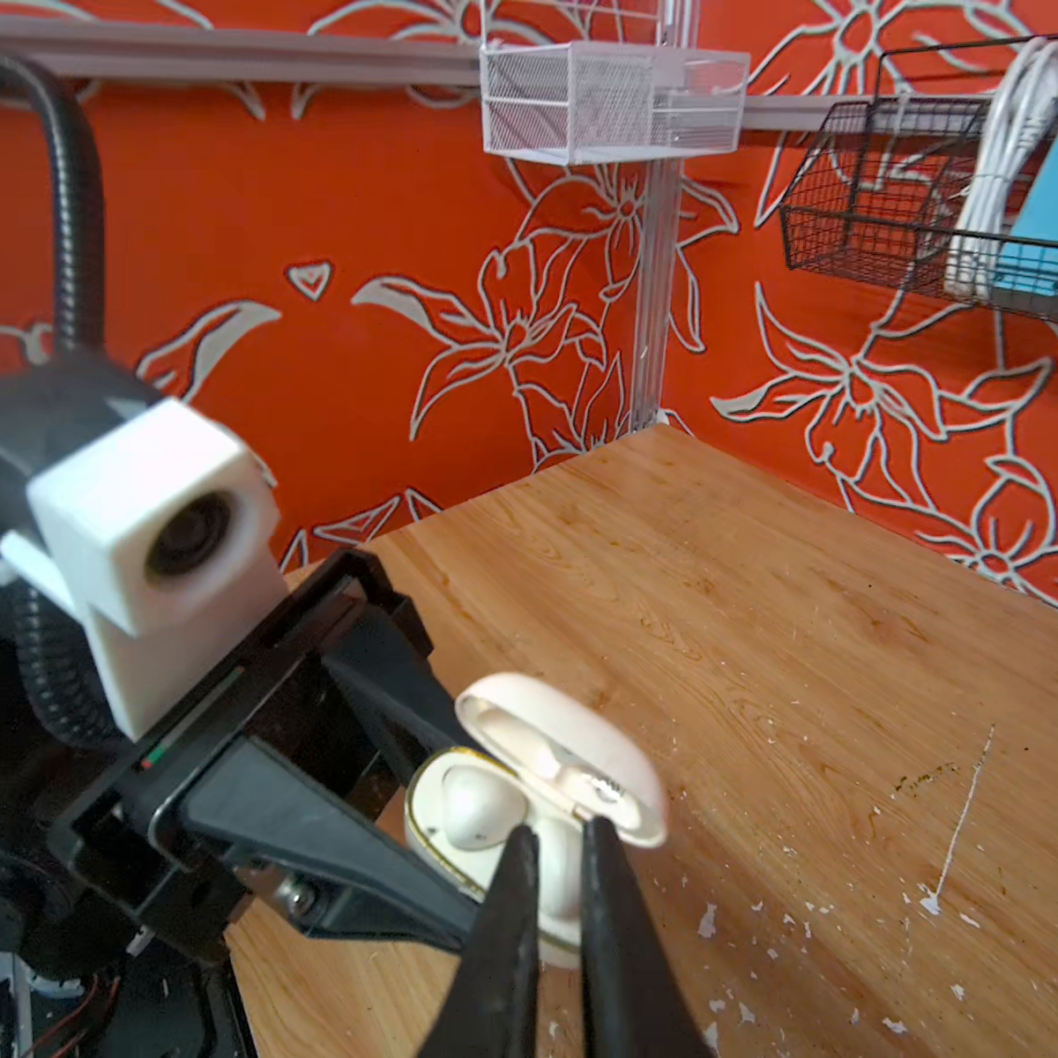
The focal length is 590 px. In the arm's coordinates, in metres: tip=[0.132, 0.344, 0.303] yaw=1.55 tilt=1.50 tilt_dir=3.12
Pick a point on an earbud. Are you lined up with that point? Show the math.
Earbud: at (485, 799)
Going straight down, the gripper lands: below the picture
Offset right in the picture ≈ -0.015 m
Offset up in the picture ≈ 0.024 m
Picture right, in the arm's axes = (cos(yaw), sin(yaw)) = (cos(1.55), sin(1.55)) = (0.021, 1.000)
Picture up, in the arm's axes = (-sin(yaw), cos(yaw)) = (-1.000, 0.021)
Move = offset right × picture right + offset up × picture up = -0.015 × (0.021, 1.000) + 0.024 × (-1.000, 0.021) = (-0.024, -0.014) m
New position = tip + move = (0.132, 0.344) + (-0.024, -0.014) = (0.108, 0.330) m
Distance to move = √((-0.024)² + (-0.014)²) = 0.028 m
Lined up (within 0.02 m)? 0.028 ≥ 0.02, so no
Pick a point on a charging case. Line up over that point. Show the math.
Charging case: at (578, 769)
Going straight down, the gripper lands: below the picture
Offset right in the picture ≈ 0.005 m
Offset up in the picture ≈ 0.030 m
Picture right, in the arm's axes = (cos(yaw), sin(yaw)) = (cos(1.55), sin(1.55)) = (0.021, 1.000)
Picture up, in the arm's axes = (-sin(yaw), cos(yaw)) = (-1.000, 0.021)
Move = offset right × picture right + offset up × picture up = 0.005 × (0.021, 1.000) + 0.030 × (-1.000, 0.021) = (-0.030, 0.006) m
New position = tip + move = (0.132, 0.344) + (-0.030, 0.006) = (0.102, 0.350) m
Distance to move = √((-0.030)² + 0.006²) = 0.031 m
Lined up before moving (within 0.02 m)? 0.031 ≥ 0.02, so no
